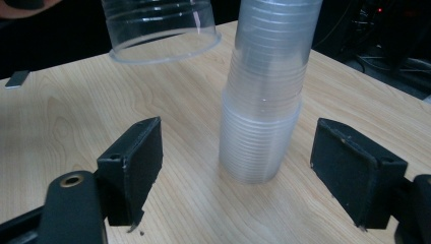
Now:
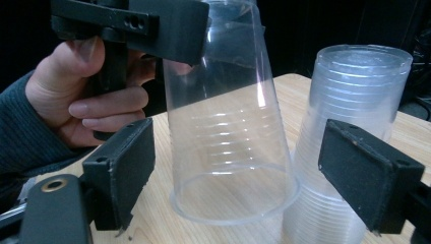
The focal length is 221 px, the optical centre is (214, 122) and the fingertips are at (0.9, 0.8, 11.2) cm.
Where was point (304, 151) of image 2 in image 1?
[233, 79]
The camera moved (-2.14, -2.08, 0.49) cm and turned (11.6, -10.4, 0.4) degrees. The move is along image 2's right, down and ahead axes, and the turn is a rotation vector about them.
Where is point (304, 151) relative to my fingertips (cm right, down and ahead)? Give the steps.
In image 1: (233, 79)
Lens distortion: small
Without the rotation = (233, 79) rotated by (-11.6, 10.4, -0.4) degrees = (274, 123)
Shift in x = 274 - 304 = -30 px
Pixels from centre = 274 - 214 = 60 px
Depth = (focal length * move right - pixels from centre * move ahead) / shift = (221 * (-2.14) - 60 * 0.49) / (-30) = (-472.94 - 29.4) / (-30) = -502.34 / (-30) = 16.7 cm
Right of the camera = (x - centre x) * depth / focal length = (304 - 214) * 16.7 / 221 = 6.8 cm
Down from the camera = (y - centre y) * depth / focal length = (151 - 122) * 16.7 / 221 = 2.2 cm
Offset = (right, down, depth) - fingertips = (6.8, 2.2, 16.7) - (0.9, 0.8, 11.2) = (5.9, 1.4, 5.5) cm
Would closing now pinch that exact spot? no
